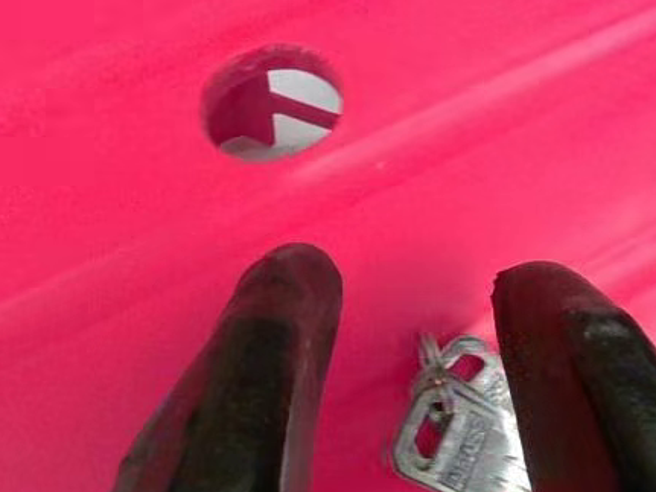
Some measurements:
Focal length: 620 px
direct distance the keys at pixel x=461, y=431–the spot at pixel x=518, y=175: 2.1 in
camera-to-keys at pixel x=461, y=431 distance: 4.2 in
the spot at pixel x=50, y=314 camera distance: 4.8 in
